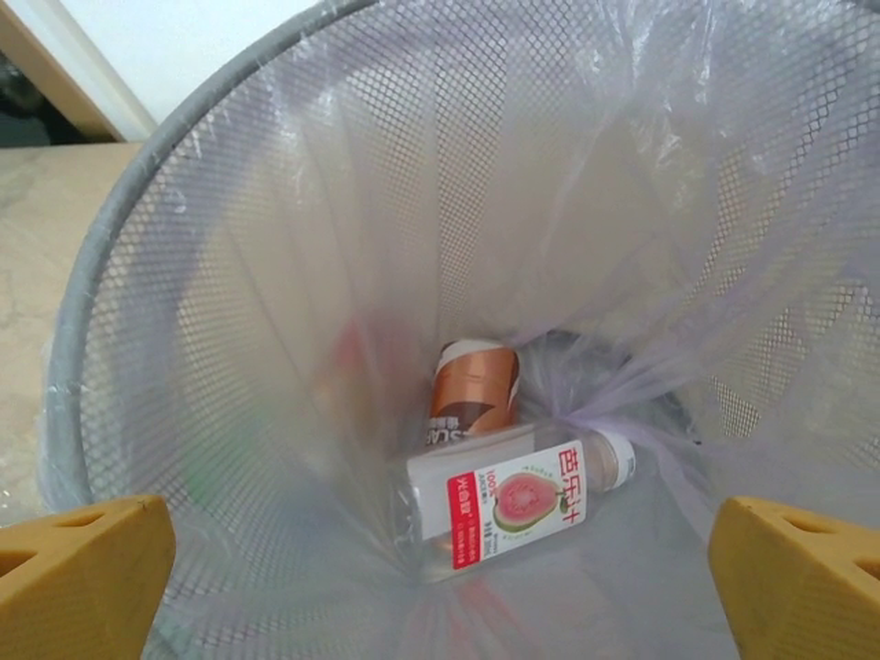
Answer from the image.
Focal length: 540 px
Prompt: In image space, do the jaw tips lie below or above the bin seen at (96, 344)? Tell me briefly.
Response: In the camera image, the jaw tips are below the bin seen at (96, 344).

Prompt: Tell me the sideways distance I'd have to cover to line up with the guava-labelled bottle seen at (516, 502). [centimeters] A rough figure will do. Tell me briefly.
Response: Approximately 4 centimeters to the right.

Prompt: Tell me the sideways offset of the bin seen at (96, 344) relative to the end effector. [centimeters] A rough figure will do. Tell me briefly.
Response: 10 centimeters to the left, more or less.

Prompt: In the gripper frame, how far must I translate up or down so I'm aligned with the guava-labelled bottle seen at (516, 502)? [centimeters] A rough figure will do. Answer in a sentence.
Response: The up/down move of the end effector in its own frame that lines it up with the guava-labelled bottle seen at (516, 502) is 14 centimeters down.

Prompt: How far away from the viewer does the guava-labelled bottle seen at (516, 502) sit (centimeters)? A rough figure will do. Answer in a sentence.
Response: The guava-labelled bottle seen at (516, 502) sits about 29 centimeters away.

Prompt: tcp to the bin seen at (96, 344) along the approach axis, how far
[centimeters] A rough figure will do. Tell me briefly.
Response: 6 centimeters.

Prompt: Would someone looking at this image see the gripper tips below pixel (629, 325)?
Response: Yes.

